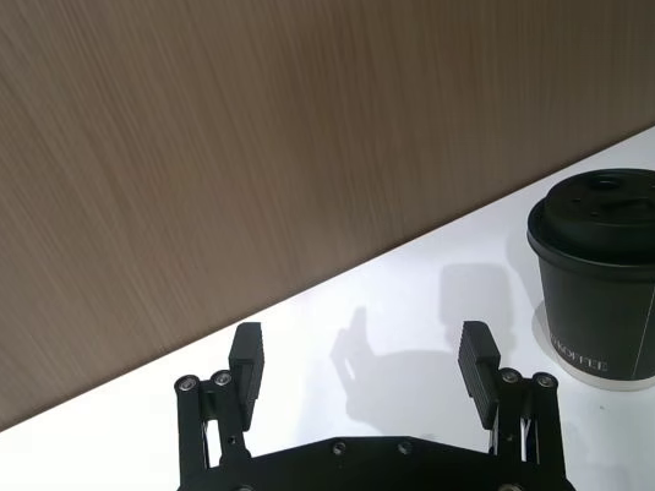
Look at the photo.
**The point at column 148, row 65 is how far from the camera? A rough figure will do.**
approx. 302 mm

**What distance separates the point at column 272, row 142 from the camera? A rough figure will do.**
approx. 357 mm

**Say the depth of the point at column 32, row 169. A rough figure will do.**
approx. 298 mm

**The point at column 555, row 110 vs the point at column 18, row 194: is the first one nearer the camera? True or false?**
false

**What's the distance between the point at column 269, row 424 and the point at column 32, row 169? A rough figure will do.**
approx. 212 mm

